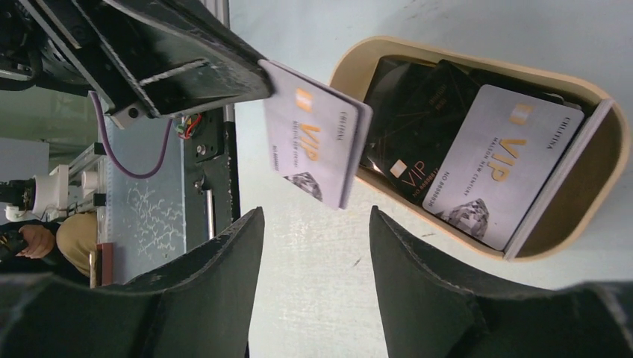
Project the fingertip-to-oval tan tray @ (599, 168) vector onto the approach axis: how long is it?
0.8 inches
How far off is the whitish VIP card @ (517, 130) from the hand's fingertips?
5.0 inches
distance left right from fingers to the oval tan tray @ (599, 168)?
5.4 inches to the right
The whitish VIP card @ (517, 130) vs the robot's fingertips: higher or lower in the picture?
higher
